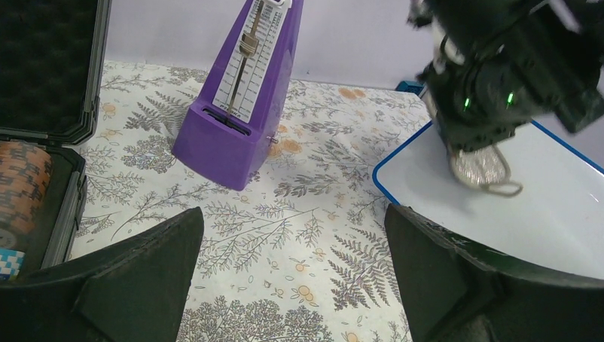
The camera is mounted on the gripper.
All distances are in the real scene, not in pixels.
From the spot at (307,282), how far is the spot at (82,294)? 26.8 centimetres
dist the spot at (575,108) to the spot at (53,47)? 39.1 centimetres
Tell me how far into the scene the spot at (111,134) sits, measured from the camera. 34.7 centimetres
